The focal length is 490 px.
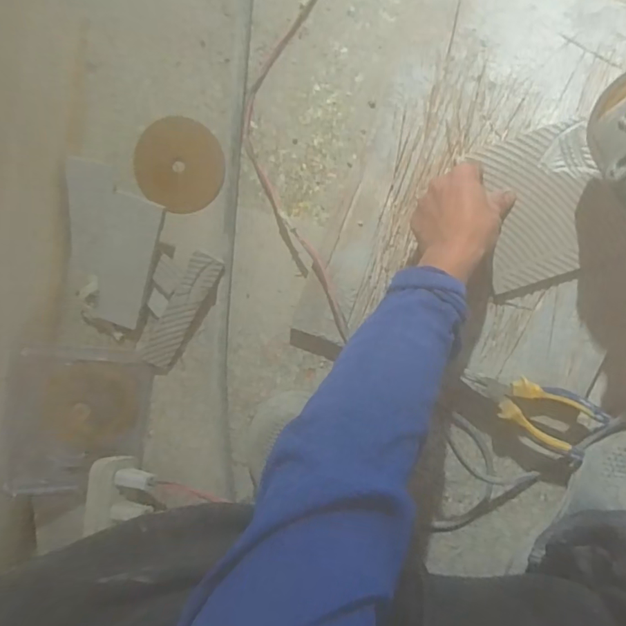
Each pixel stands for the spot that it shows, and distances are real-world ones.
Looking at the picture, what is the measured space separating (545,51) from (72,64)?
490 mm

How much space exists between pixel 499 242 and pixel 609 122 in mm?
144

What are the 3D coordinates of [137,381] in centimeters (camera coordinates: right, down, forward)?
(-20.8, 8.2, 60.5)

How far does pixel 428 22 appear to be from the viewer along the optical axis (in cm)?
50.4

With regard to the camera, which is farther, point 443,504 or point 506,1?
point 443,504

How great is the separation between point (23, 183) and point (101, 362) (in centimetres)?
20.6

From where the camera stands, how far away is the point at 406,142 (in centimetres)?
52.0

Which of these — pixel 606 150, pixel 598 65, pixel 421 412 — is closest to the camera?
pixel 421 412

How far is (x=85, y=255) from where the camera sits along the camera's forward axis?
0.58 meters

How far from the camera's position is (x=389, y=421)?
301 mm

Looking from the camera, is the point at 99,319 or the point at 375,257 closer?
the point at 375,257

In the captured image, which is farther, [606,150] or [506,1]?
[506,1]

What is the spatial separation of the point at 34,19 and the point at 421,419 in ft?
1.66

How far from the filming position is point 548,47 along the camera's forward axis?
488 millimetres

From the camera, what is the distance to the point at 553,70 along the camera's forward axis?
1.608 feet

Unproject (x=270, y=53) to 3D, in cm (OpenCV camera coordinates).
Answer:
(-4.5, -28.2, 54.9)

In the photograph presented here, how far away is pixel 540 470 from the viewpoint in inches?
22.33

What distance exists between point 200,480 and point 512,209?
0.49 m

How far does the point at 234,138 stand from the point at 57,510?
0.51m

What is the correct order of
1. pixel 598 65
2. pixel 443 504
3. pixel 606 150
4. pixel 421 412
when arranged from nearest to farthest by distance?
1. pixel 421 412
2. pixel 606 150
3. pixel 598 65
4. pixel 443 504

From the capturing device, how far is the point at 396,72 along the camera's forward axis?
0.52 m

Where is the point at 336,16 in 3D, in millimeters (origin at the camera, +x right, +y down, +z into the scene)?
(27, -319, 537)

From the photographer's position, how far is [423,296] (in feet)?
1.21
